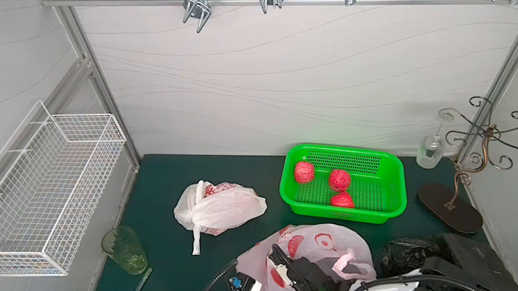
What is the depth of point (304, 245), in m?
0.83
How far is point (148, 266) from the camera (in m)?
0.96
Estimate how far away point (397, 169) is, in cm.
109.8
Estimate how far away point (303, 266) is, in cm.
72.0
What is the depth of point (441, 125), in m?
0.90
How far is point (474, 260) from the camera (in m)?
0.86
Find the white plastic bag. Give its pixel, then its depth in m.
(215, 210), 0.948 m
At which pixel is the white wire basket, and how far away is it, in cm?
(62, 165), 77.9 cm
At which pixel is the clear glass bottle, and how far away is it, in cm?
(430, 152), 97.2 cm
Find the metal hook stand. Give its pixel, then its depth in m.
(491, 135), 0.856 m
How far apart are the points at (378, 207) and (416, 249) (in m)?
0.23
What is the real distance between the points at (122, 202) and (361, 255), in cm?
82.5
